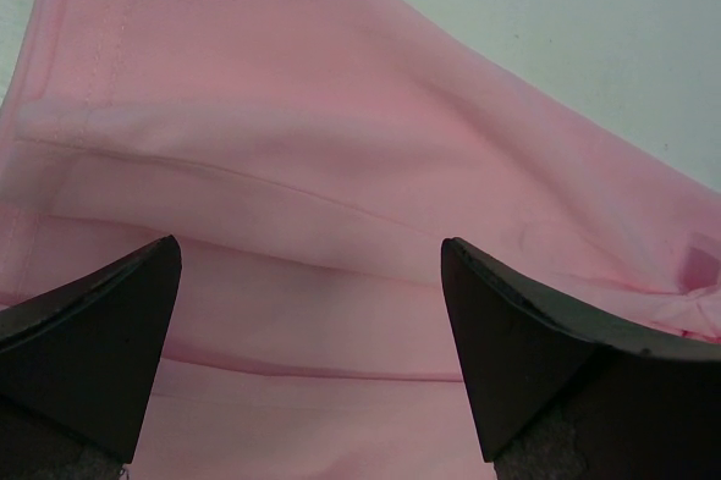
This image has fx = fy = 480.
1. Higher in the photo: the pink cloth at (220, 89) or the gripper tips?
the pink cloth at (220, 89)
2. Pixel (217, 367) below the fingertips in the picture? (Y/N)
Y
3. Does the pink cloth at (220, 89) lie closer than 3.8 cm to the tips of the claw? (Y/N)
N
